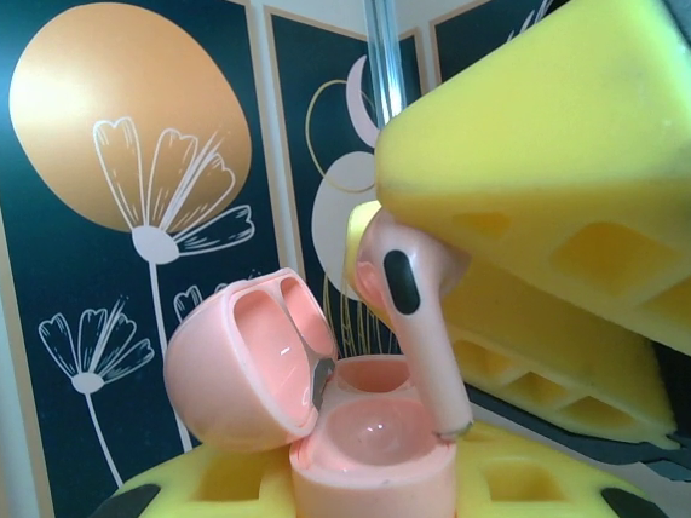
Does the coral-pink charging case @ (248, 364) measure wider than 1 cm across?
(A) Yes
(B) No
A
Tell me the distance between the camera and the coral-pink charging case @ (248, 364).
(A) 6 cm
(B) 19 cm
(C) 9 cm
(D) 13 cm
A
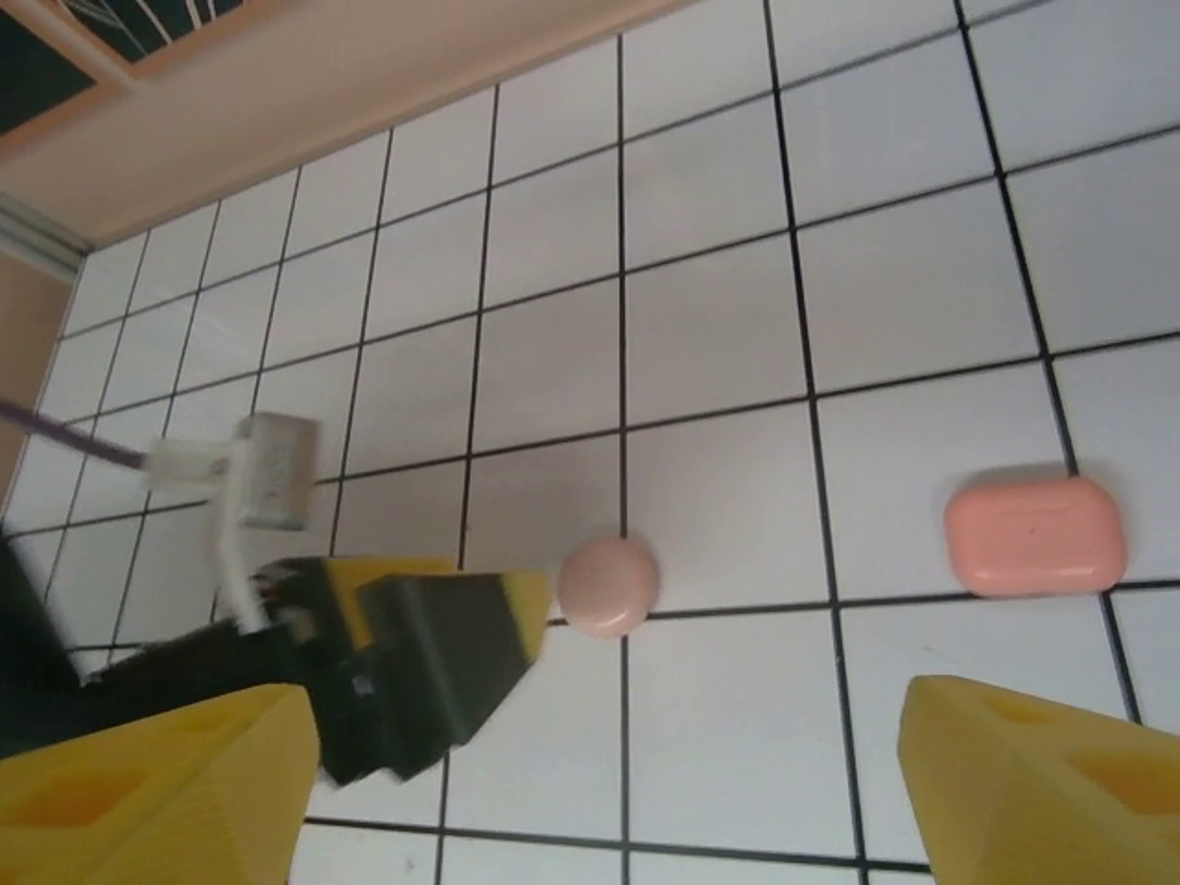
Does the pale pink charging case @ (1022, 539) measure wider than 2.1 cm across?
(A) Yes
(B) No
A
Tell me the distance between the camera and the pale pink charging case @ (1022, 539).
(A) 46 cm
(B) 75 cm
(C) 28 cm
C
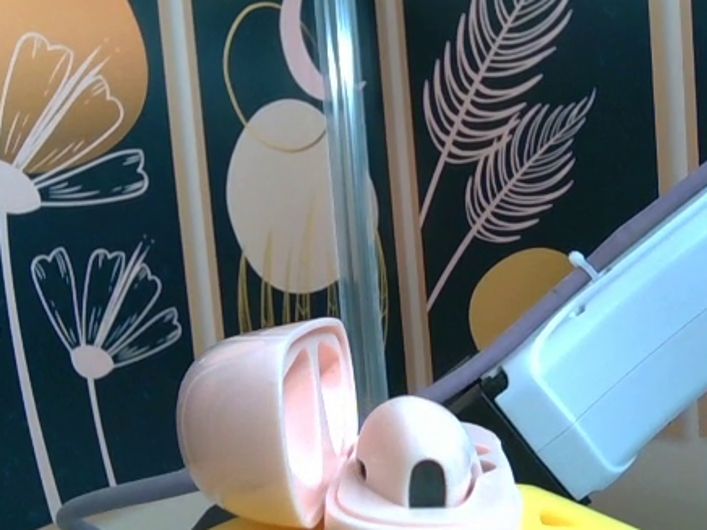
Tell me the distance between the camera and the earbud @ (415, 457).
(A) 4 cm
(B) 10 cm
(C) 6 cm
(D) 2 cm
C
